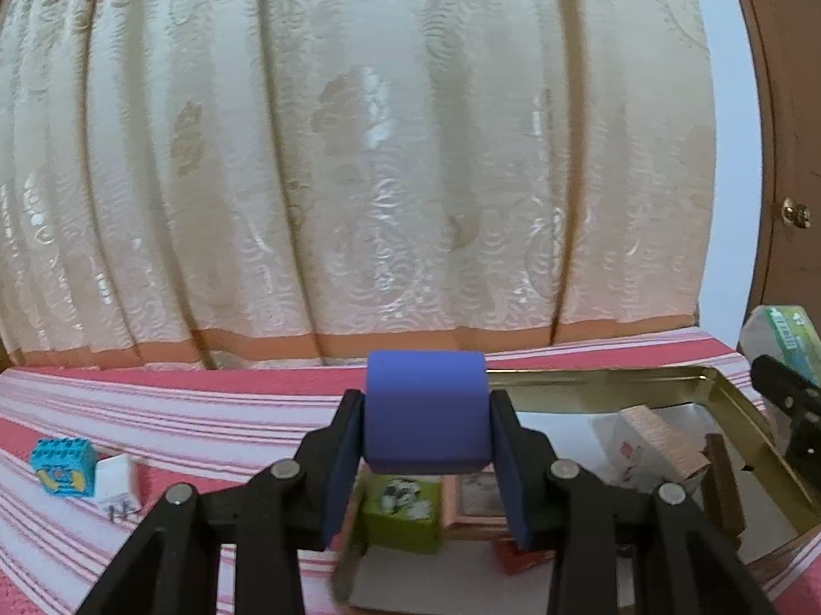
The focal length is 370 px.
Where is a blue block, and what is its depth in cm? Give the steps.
Position in the image: (427, 402)
Opposite edges: (427, 351), (427, 473)
Size in the image = 473 - 351 = 122 px
Actual size ≈ 3.9 cm
Depth = focal length * actual size / size in the image = 370 * 3.9 / 122 = 11.8 cm
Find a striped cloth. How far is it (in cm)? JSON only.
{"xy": [166, 415], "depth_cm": 29.1}
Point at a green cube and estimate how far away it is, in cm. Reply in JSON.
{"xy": [400, 507], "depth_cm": 17.5}
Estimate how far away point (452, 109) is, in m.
0.33
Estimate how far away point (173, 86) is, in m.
0.28
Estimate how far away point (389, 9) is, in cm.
25.6
